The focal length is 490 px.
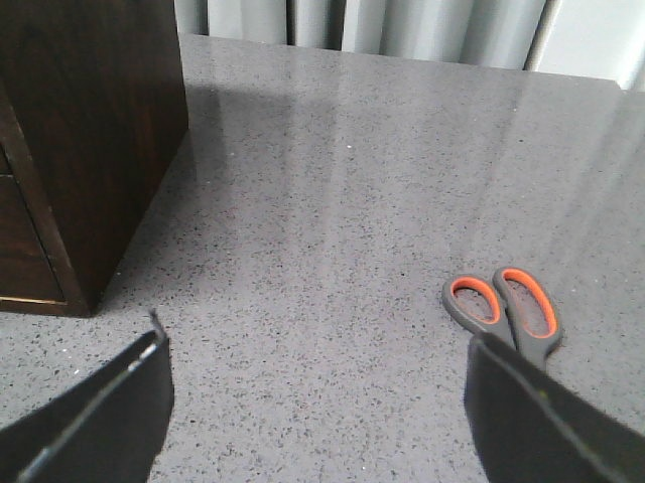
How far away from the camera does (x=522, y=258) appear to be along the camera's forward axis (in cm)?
40.2

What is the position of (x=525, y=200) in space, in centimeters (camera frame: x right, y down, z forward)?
(18.5, -2.8, 46.1)

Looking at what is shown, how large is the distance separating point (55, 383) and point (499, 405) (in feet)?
0.935

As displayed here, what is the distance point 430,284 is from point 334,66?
15.11 inches

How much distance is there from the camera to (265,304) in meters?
0.349

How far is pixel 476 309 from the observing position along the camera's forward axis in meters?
0.357

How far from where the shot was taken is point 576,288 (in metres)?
0.380

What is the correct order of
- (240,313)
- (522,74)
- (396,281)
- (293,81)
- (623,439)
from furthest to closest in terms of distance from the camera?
(522,74), (293,81), (396,281), (240,313), (623,439)

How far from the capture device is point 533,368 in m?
0.096

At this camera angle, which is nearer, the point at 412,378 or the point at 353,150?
the point at 412,378

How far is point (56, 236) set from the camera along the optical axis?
11.10 inches

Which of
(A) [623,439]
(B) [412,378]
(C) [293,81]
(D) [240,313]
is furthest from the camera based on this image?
(C) [293,81]

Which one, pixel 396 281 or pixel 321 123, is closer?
pixel 396 281

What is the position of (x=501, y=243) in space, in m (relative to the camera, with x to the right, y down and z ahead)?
(0.146, 0.010, 0.414)

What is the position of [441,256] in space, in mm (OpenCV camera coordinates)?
(93, 20, 398)

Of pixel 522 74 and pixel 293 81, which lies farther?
pixel 522 74

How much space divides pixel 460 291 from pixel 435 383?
8.4cm

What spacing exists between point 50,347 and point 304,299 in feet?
0.539

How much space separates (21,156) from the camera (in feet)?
0.801

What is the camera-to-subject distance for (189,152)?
0.482 metres

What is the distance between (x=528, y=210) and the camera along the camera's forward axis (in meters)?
0.449

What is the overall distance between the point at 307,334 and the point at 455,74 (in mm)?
463

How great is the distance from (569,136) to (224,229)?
400 mm
